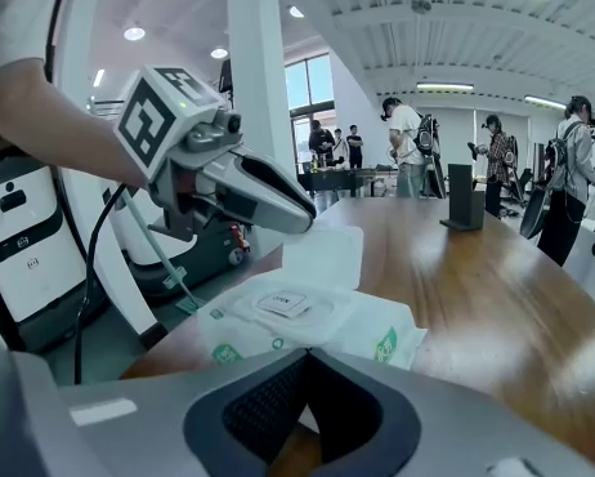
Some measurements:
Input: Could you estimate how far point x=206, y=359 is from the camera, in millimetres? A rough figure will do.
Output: 170 mm.
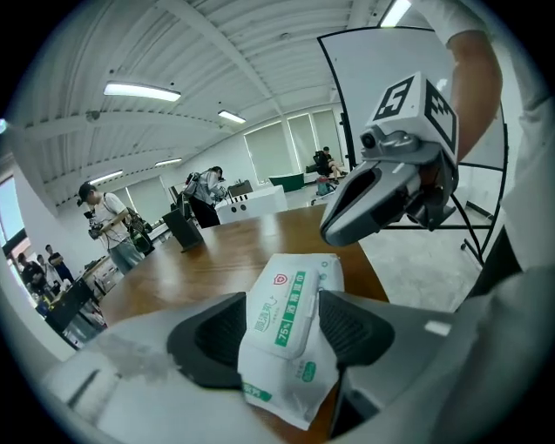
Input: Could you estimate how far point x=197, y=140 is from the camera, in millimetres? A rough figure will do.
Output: 3603 mm.
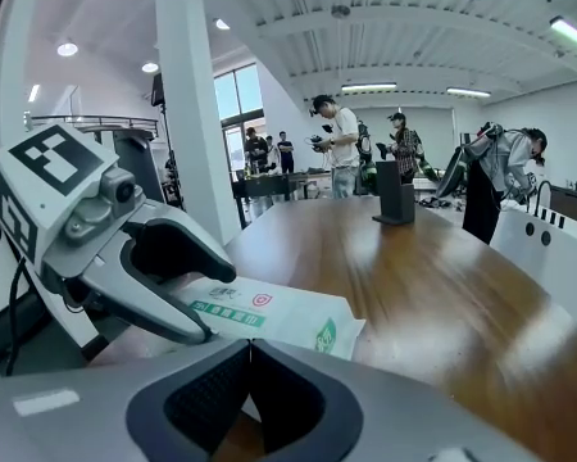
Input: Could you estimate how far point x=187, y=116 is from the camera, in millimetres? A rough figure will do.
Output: 882 mm.
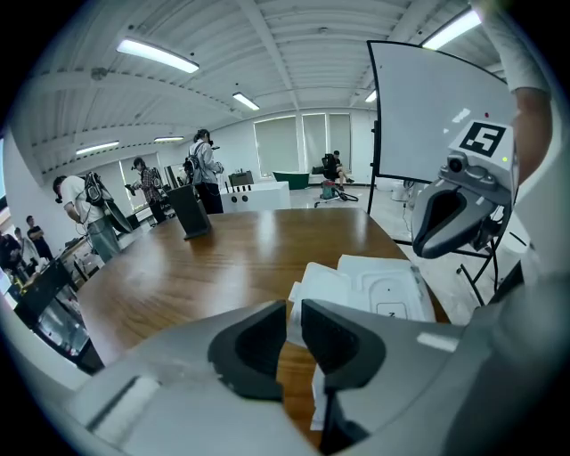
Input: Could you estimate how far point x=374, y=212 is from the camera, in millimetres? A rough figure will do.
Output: 2492 mm.
